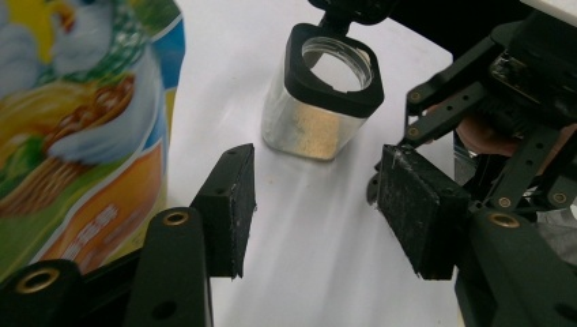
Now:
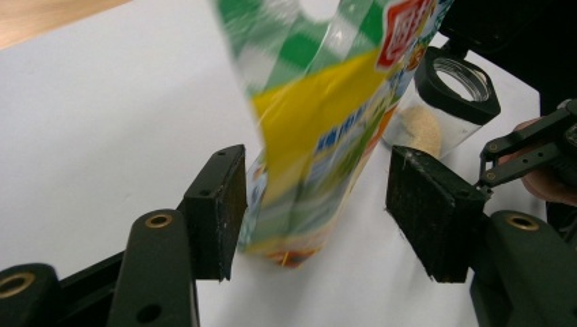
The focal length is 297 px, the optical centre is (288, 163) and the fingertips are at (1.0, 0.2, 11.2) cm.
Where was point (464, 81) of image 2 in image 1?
[349, 61]
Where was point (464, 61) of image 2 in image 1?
[346, 39]
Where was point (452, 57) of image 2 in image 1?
[331, 35]
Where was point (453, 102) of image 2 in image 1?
[327, 97]
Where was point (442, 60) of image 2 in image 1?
[320, 39]
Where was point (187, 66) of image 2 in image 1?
out of view
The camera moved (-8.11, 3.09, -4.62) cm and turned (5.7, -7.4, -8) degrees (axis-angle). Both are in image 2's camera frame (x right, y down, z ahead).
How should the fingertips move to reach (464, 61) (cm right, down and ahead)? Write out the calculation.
Match in image 1: (346, 39)
Lens distortion: small
With the camera's turn undone = (346, 39) rotated by (-5.7, 7.4, 8) degrees = (399, 80)
Disparity in x = 399 - 464 = -65 px
Pixels from centre = 399 - 288 = 111 px
Depth = (focal length * move right - pixels from centre * move ahead) / disparity = (297 * (-8.11) - 111 * (-4.62)) / (-65) = (-2408.67 - (-512.82)) / (-65) = -1895.85 / (-65) = 29.2 cm
Right of the camera ~ 17.5 cm
Down from the camera ~ -10.1 cm
From the fingertips = (right, down, depth) - fingertips = (17.5, -10.1, 29.2) - (1.0, 0.2, 11.2) = (16.5, -10.3, 18.0) cm
Between the fingers? no
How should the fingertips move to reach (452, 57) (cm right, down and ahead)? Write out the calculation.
Match in image 1: (331, 35)
Lens distortion: small
With the camera's turn undone = (331, 35) rotated by (-5.7, 7.4, 8) degrees = (384, 75)
Disparity in x = 384 - 452 = -68 px
Pixels from centre = 384 - 288 = 96 px
Depth = (focal length * move right - pixels from centre * move ahead) / disparity = (297 * (-8.11) - 96 * (-4.62)) / (-68) = (-2408.67 - (-443.52)) / (-68) = -1965.15 / (-68) = 28.9 cm
Right of the camera ~ 16.1 cm
Down from the camera ~ -10.5 cm
From the fingertips = (right, down, depth) - fingertips = (16.1, -10.5, 28.9) - (1.0, 0.2, 11.2) = (15.1, -10.7, 17.7) cm
Between the fingers? no
